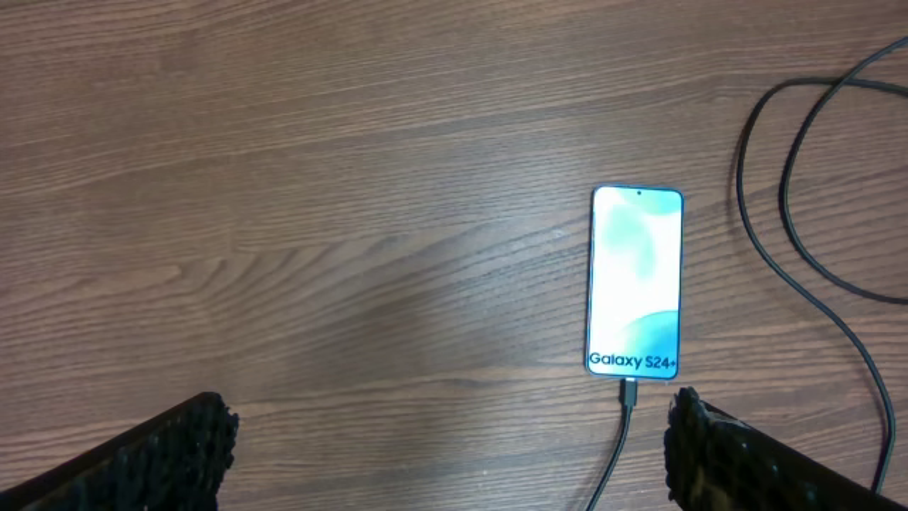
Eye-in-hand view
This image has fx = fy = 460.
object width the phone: 2.9 inches
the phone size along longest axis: 6.2 inches
